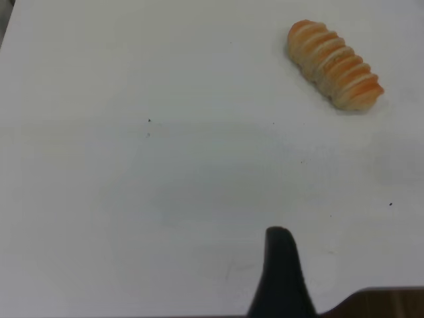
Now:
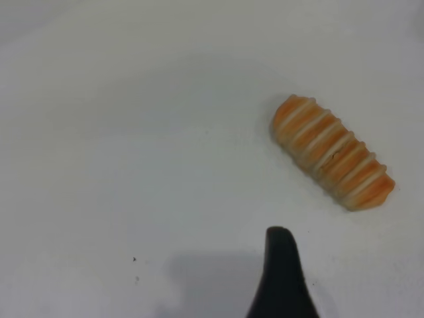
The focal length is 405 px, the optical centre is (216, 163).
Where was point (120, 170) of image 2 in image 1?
[153, 57]
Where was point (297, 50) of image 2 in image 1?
out of view
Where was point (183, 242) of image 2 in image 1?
[195, 115]
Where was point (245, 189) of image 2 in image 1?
[255, 86]
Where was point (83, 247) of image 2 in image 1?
[109, 104]
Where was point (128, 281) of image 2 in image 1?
[141, 134]
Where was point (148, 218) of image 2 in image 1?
[168, 93]
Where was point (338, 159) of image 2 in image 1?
[338, 60]
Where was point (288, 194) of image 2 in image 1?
[291, 95]
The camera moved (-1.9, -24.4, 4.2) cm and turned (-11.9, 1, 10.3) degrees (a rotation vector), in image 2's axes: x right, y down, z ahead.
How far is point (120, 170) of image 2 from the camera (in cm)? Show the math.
Match in image 1: (153, 57)
Lens distortion: small
Corrected for the turn = (153, 57) rotated by (11.9, -1, -10.3) degrees = (113, -24)
Disparity in y = -24 - 170 = -194 px
Pixels from centre = -24 - 163 = -187 px
Depth = (focal length · move down - pixels from centre · move ahead) / disparity = (405 · (-24.4) - (-187) · 4.2) / (-194) = (-9882 - (-785.4)) / (-194) = -9096.6 / (-194) = 46.9 cm
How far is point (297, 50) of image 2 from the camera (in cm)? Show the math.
Match in image 1: out of view, so can't triangulate
Estimated depth ≈ 50.3 cm
